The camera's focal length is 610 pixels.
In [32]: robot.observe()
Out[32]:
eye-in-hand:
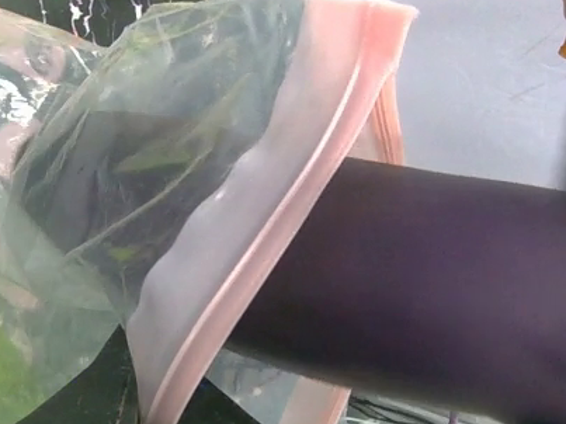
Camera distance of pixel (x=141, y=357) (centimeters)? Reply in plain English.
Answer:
From the look of it, pixel (x=141, y=357) is 9.5 cm from the camera.
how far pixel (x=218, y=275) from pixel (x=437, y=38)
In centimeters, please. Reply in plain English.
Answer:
The vector from pixel (x=218, y=275) to pixel (x=437, y=38) has a length of 73.6 cm.
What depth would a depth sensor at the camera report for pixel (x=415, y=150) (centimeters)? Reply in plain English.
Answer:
From where the picture was taken, pixel (x=415, y=150) is about 83.0 cm away.
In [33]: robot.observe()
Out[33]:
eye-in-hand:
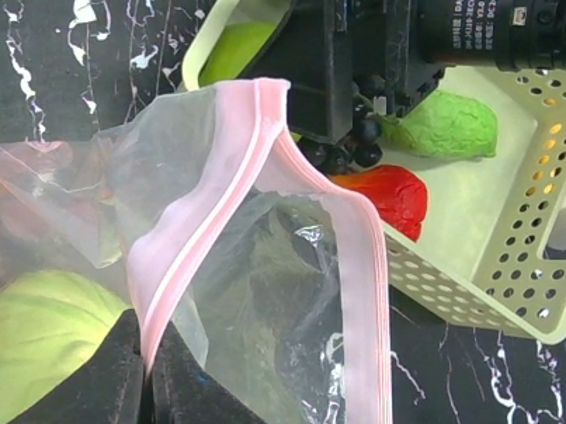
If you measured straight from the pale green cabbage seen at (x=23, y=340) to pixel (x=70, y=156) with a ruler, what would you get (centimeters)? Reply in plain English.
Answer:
A string stretched from the pale green cabbage seen at (x=23, y=340) to pixel (x=70, y=156) would measure 13.0 cm.
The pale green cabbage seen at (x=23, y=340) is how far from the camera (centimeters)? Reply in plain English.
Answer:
The depth of the pale green cabbage seen at (x=23, y=340) is 26.6 cm.
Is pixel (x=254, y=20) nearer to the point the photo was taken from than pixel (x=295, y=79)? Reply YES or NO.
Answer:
NO
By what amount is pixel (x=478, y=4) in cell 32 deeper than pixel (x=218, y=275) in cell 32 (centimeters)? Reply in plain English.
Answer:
Pixel (x=478, y=4) in cell 32 sits deeper in the scene than pixel (x=218, y=275) in cell 32, by 64.9 cm.
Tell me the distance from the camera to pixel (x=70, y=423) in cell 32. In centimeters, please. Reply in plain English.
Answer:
The camera is separated from pixel (x=70, y=423) in cell 32 by 7.5 cm.
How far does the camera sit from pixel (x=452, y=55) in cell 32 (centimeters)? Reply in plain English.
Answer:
Pixel (x=452, y=55) in cell 32 appears at a camera distance of 77.1 cm.
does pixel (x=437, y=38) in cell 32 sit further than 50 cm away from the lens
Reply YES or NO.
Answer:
YES
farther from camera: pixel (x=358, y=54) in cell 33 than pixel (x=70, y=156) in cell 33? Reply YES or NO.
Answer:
NO
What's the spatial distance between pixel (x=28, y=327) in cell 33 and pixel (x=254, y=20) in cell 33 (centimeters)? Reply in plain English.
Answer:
The estimated distance from pixel (x=254, y=20) in cell 33 to pixel (x=28, y=327) in cell 33 is 26.8 cm.
